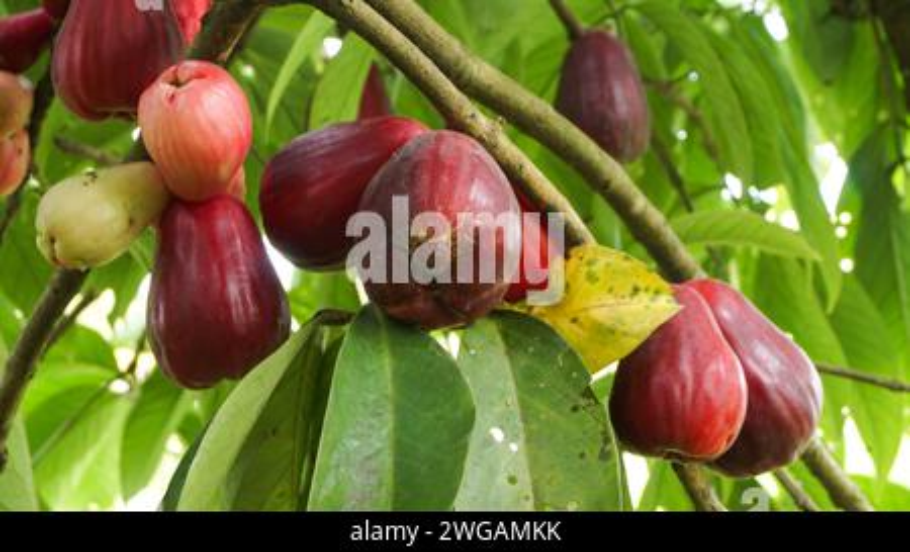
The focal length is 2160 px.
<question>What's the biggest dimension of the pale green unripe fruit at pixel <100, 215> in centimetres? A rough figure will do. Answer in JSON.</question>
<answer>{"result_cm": 5}</answer>
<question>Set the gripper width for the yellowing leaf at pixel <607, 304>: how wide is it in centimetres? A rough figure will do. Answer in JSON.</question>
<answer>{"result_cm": 4}</answer>
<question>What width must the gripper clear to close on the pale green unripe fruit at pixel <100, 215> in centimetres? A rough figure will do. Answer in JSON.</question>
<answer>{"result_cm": 3}</answer>
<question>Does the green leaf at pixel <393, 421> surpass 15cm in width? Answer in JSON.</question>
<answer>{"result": false}</answer>
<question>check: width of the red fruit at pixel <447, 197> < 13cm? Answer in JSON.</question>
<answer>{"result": true}</answer>
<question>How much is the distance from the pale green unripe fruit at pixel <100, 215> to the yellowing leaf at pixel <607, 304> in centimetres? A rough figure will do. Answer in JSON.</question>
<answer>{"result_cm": 18}</answer>
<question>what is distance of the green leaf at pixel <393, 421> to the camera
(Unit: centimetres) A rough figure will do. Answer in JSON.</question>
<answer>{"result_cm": 71}</answer>
